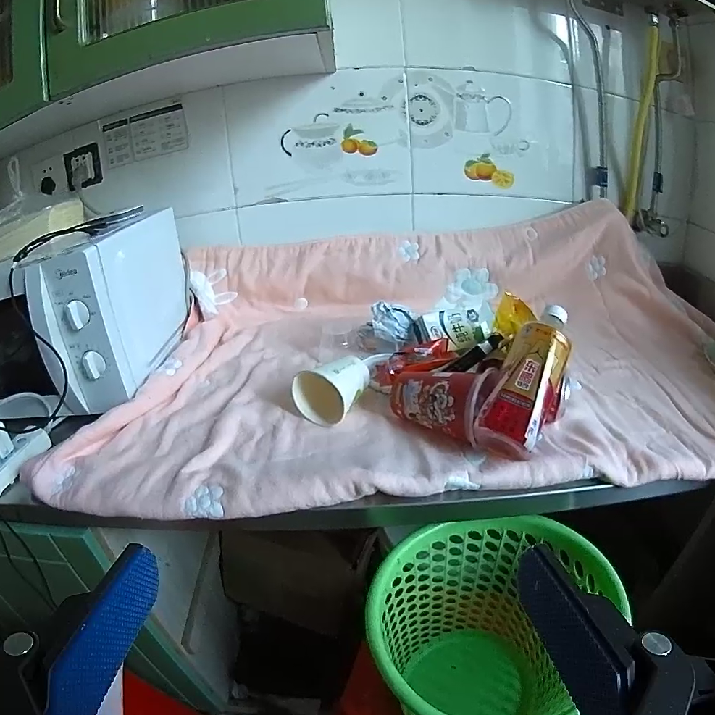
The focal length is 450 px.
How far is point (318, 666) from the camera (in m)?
0.903
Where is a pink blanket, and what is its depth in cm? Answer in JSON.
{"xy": [215, 440], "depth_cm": 51.4}
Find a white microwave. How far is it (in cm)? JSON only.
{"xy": [110, 299], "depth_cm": 51.0}
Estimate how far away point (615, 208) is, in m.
0.660
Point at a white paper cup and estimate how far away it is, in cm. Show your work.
Position in the image: (327, 390)
Edges: (296, 406), (368, 381)
Apparent size = sqrt((368 - 296)**2 + (406 - 381)**2) = 76 px
True size ~ 9.5 cm
Depth = focal length * true size / apparent size = 450 * 9.5 / 76 = 56.2 cm
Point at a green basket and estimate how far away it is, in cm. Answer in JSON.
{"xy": [464, 662], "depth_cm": 55.7}
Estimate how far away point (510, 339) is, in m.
0.491
